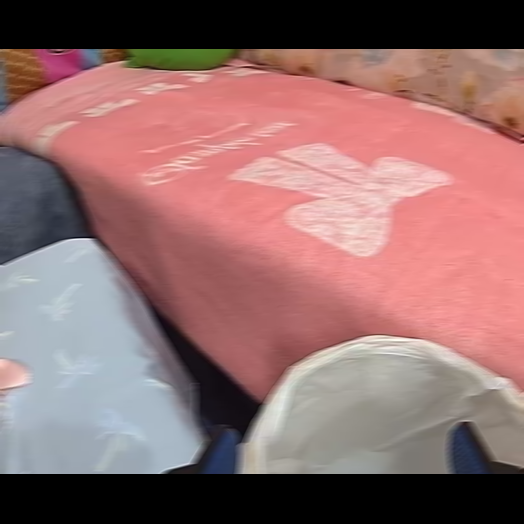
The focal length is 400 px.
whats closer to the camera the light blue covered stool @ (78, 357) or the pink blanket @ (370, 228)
light blue covered stool

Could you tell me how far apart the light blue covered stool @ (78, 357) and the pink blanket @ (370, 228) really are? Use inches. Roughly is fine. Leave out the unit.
13

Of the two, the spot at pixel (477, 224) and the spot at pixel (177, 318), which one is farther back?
spot at pixel (177, 318)

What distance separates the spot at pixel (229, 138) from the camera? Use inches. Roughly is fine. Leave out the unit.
24

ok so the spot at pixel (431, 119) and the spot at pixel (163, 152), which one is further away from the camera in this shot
spot at pixel (431, 119)

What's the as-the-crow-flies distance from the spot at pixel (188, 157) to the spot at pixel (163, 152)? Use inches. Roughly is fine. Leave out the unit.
2

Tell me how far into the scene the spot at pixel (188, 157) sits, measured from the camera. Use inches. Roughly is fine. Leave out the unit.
21

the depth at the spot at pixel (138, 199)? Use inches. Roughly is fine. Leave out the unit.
20

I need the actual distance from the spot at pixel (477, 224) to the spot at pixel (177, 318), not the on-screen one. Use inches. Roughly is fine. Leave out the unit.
17

